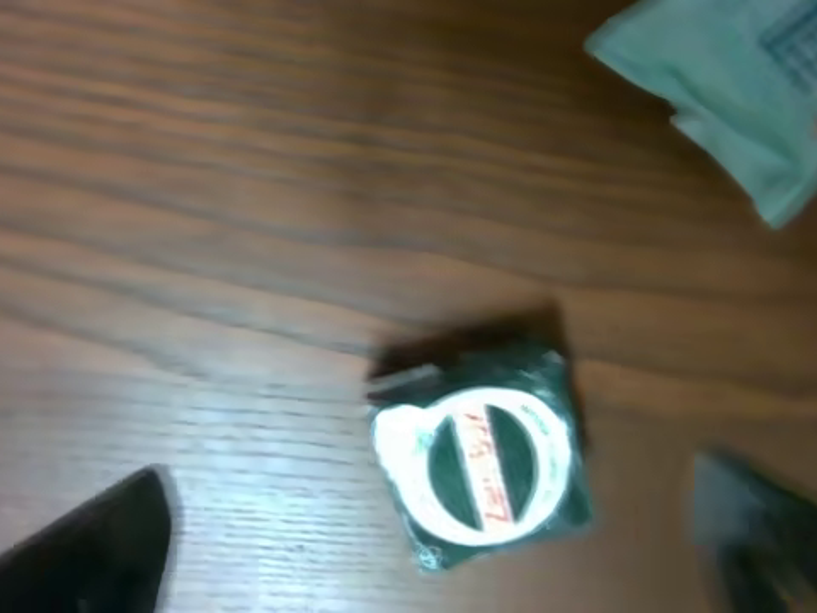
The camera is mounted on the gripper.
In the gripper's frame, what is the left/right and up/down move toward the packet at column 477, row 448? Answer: Right 0.7 in and down 1.7 in.
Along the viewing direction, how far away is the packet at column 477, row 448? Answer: 6.8 in.
